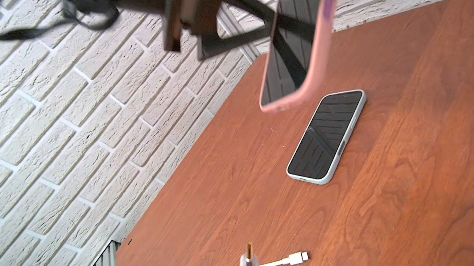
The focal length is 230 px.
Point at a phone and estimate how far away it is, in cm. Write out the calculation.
Pixel: (317, 154)
Edges: (305, 181), (350, 91)
Apparent size = sqrt((350 - 305)^2 + (181 - 91)^2) = 101 px
Real size: about 15.7 cm
Depth = focal length * real size / apparent size = 230 * 15.7 / 101 = 35.8 cm
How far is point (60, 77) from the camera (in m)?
0.56
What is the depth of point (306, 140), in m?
0.37
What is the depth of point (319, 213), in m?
0.29
